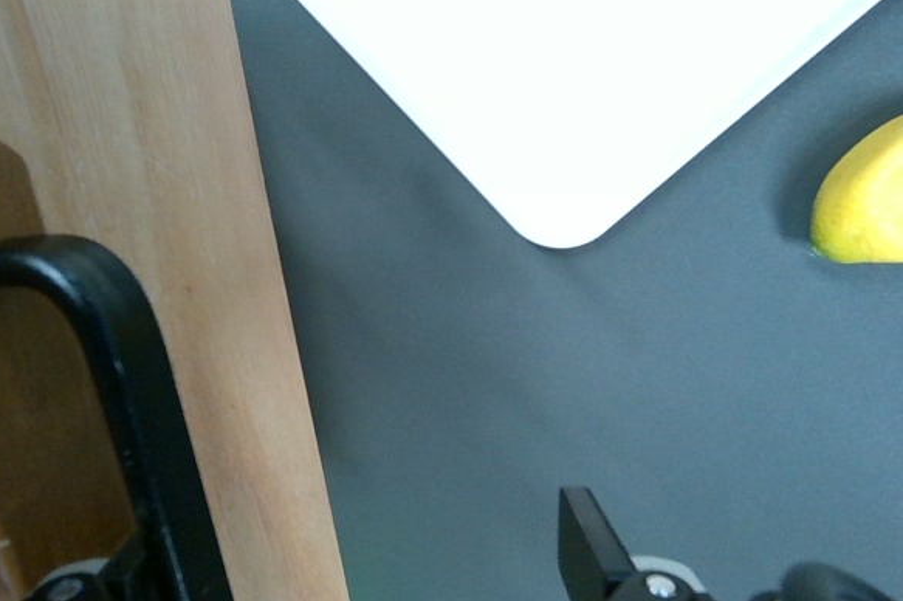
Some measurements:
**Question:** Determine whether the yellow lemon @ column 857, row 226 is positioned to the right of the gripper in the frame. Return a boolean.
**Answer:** true

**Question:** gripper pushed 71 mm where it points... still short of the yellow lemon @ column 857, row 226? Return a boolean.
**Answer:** true

